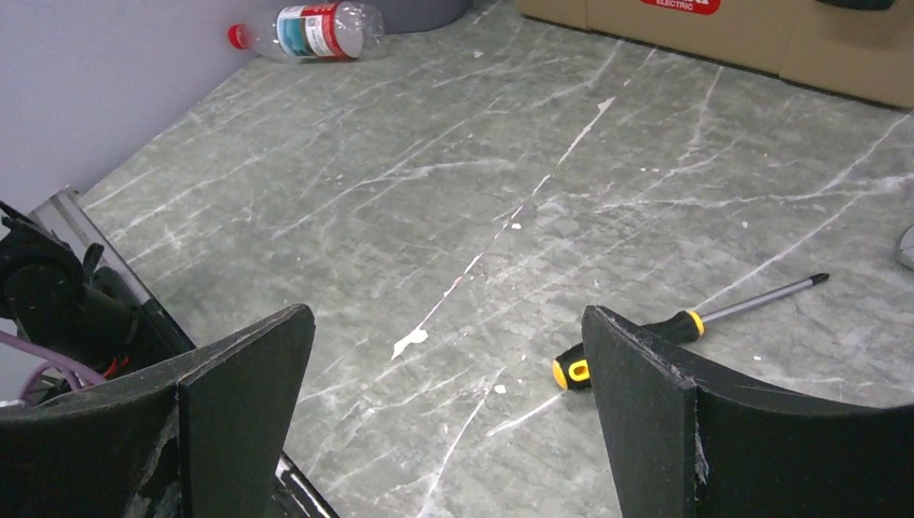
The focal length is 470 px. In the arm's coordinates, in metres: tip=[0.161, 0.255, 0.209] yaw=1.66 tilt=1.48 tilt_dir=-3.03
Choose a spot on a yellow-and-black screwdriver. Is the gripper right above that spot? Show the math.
Yellow-and-black screwdriver: at (680, 329)
Going straight down, the gripper lands at: (535, 451)
Error right in the picture ≈ 0.104 m
Error up in the picture ≈ 0.067 m
Picture right, in the arm's axes = (cos(yaw), sin(yaw)) = (cos(1.66), sin(1.66)) = (-0.089, 0.996)
Picture up, in the arm's axes = (-sin(yaw), cos(yaw)) = (-0.996, -0.089)
Move = error right * picture right + error up * picture up = 0.104 * (-0.089, 0.996) + 0.067 * (-0.996, -0.089) = (-0.076, 0.098) m
Goal = tip + move = (0.161, 0.255) + (-0.076, 0.098) = (0.085, 0.353) m
Distance to move = sqrt((-0.076)^2 + 0.098^2) = 0.124 m
Lined up (within 0.02 m)? 0.124 >= 0.02, so no
